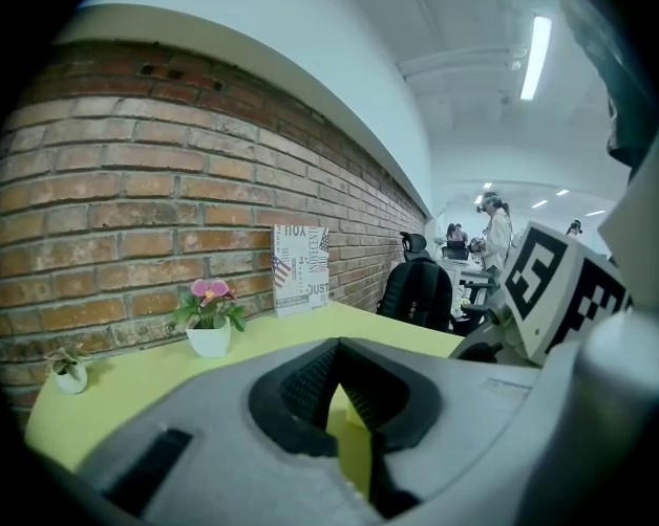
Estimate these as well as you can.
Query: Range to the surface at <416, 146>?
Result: roughly 116.5 cm
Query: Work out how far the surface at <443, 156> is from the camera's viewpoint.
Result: roughly 206.4 cm
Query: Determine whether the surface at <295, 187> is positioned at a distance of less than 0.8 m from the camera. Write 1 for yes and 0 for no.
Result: 1
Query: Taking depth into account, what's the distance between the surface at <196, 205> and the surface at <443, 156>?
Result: roughly 335.0 cm
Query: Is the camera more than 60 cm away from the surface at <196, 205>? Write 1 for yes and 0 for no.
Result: 0
